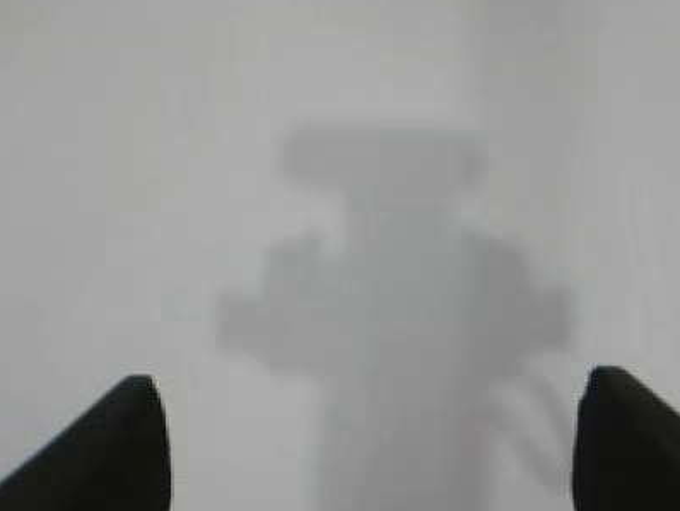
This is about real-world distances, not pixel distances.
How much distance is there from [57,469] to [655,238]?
1.047 feet

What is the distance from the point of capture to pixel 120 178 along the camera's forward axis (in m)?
0.393

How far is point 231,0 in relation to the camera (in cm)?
40.5

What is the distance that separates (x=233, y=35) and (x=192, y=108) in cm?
4.0

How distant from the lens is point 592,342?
14.02 inches

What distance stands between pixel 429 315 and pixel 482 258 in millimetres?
34

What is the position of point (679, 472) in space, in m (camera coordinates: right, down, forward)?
(0.036, 0.023, 0.088)

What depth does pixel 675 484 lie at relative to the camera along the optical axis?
0.088m

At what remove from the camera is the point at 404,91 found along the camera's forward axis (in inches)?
15.25

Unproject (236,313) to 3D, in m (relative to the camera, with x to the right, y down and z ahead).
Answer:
(-0.046, 0.026, 0.375)

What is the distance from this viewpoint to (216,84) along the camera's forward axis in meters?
0.398

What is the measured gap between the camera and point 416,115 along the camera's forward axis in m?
0.384

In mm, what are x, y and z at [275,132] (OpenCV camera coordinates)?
(-29, -57, 390)

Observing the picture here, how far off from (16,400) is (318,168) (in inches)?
6.62

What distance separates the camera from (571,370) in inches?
13.97

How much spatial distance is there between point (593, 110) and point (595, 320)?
9.6 cm

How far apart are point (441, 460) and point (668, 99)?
0.190 metres

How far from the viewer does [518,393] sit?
13.98 inches
